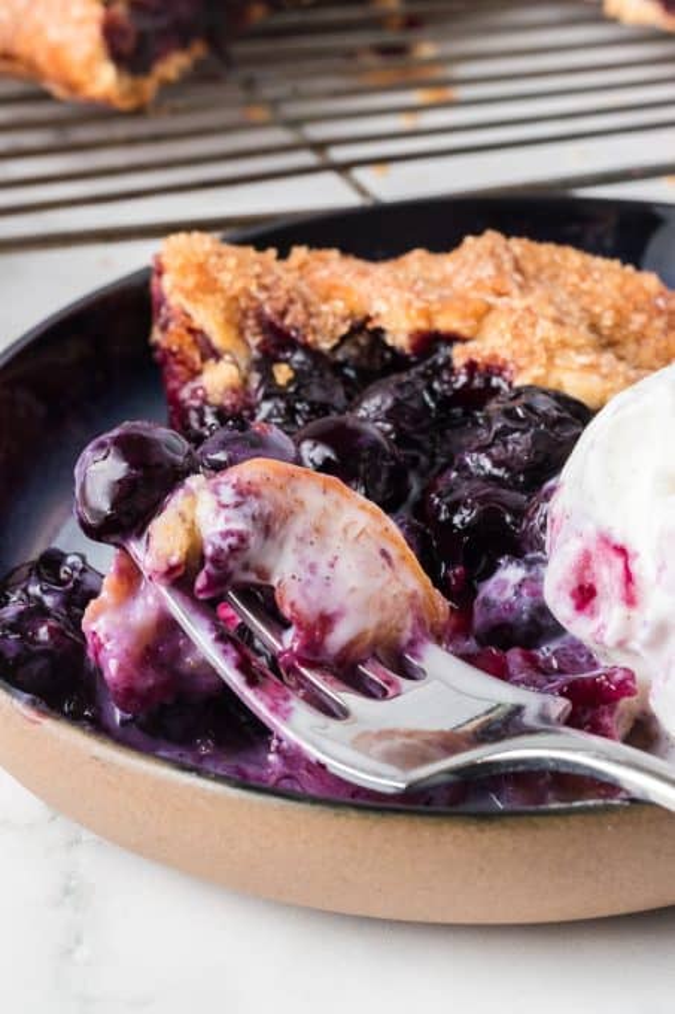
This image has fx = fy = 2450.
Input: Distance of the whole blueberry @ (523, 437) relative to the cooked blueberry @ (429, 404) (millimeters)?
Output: 23
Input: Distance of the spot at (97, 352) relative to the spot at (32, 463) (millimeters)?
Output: 21
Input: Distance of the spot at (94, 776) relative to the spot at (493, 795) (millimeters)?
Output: 40
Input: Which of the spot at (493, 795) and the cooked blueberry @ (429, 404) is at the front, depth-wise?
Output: spot at (493, 795)
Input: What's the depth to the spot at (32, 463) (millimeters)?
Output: 304
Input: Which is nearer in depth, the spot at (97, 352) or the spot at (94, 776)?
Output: spot at (94, 776)
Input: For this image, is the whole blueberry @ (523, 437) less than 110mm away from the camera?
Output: No
